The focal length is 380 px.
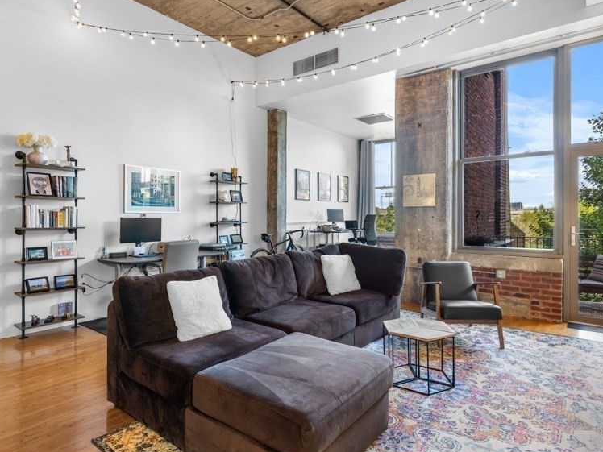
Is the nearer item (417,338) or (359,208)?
(417,338)

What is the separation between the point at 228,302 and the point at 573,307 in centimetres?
406

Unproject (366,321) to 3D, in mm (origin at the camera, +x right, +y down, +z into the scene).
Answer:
(605, 898, 3552)

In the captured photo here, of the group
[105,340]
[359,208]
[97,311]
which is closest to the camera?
[105,340]

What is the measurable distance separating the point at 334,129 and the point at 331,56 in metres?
3.29

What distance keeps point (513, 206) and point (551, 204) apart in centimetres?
41

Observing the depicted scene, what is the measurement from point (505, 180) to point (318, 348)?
403 cm

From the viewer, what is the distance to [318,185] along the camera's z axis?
8.88 m

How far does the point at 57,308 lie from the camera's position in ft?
13.9

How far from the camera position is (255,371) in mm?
1877

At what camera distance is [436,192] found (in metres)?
5.25

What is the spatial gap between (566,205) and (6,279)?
628 cm

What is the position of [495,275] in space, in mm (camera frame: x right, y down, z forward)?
(2513, 636, 4932)

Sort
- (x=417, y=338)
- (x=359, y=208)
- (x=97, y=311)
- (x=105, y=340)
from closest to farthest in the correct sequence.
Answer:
(x=417, y=338) < (x=105, y=340) < (x=97, y=311) < (x=359, y=208)

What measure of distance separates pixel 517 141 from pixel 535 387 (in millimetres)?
3292

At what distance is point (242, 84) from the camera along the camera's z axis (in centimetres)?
651

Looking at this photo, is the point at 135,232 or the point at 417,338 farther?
the point at 135,232

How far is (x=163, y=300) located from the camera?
244 centimetres

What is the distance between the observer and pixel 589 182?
14.3ft

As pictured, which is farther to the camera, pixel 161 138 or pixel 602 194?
pixel 161 138

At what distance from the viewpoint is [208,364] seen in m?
2.06

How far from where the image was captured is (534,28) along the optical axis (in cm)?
418

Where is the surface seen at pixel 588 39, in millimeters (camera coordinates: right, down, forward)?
(3278, -2144, 4322)
